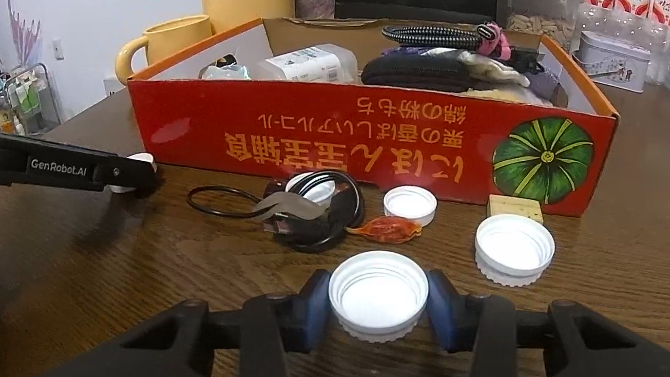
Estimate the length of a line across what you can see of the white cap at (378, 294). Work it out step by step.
Physical span ≈ 3.7 cm
Opposite edges: (378, 250), (378, 341)
Span in the image = 341 - 250 = 91 px
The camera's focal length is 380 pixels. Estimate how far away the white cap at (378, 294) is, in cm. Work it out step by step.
Depth = focal length · physical span / span in the image = 380 · 3.7 / 91 = 15.5 cm
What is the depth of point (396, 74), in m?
0.237
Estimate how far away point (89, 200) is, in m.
0.228
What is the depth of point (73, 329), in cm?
13.9
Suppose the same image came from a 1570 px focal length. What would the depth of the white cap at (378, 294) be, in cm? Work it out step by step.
Depth = focal length · physical span / span in the image = 1570 · 3.7 / 91 = 63.8 cm
